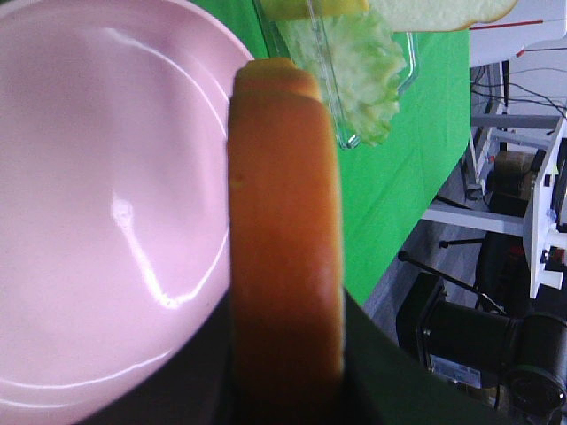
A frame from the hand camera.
How far would I have to move to get from the spot at pixel <389, 184> to the plate near <98, 203> in a straight line?
A) 20.8 centimeters
B) 34.9 centimeters
Answer: B
At what distance from the camera does the spot at pixel <166, 343> appear?
A) 36.0 centimeters
B) 24.7 centimeters
C) 52.6 centimeters
D) 16.9 centimeters
Answer: B
Check whether the distance from the camera to the plate near <98, 203> exceeds 50 centimeters.
A) Yes
B) No
Answer: B
